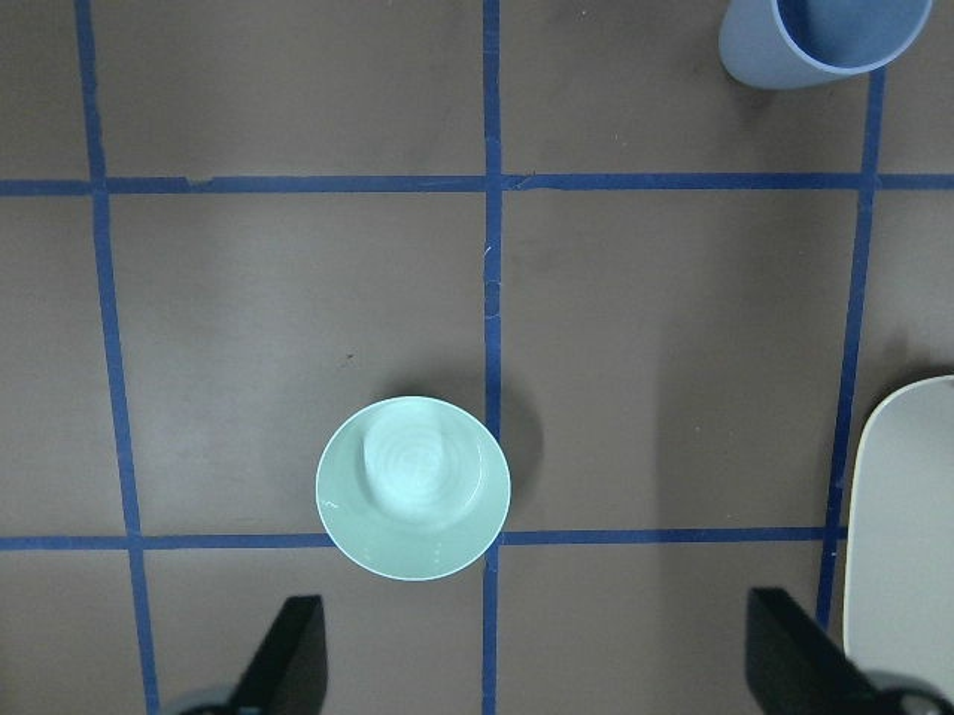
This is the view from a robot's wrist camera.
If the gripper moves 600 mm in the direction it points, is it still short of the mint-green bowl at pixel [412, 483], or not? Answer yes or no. no
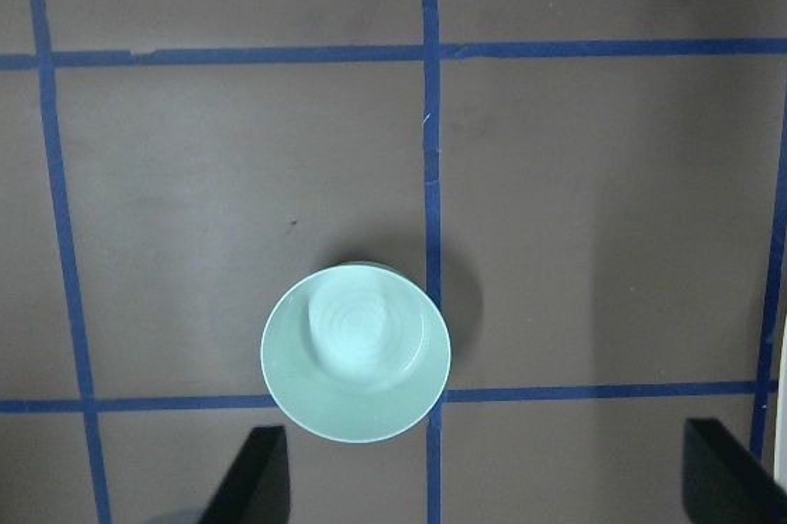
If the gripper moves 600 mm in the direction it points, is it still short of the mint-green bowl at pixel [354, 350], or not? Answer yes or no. no
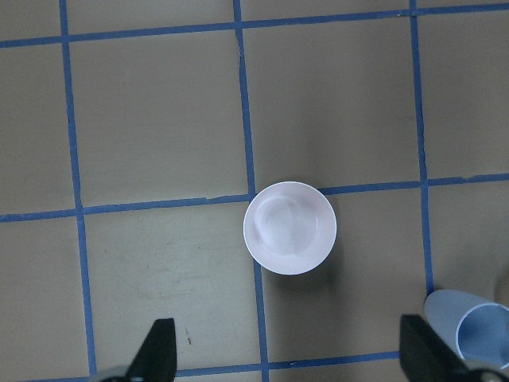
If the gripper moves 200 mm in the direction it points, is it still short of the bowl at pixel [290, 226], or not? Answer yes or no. yes
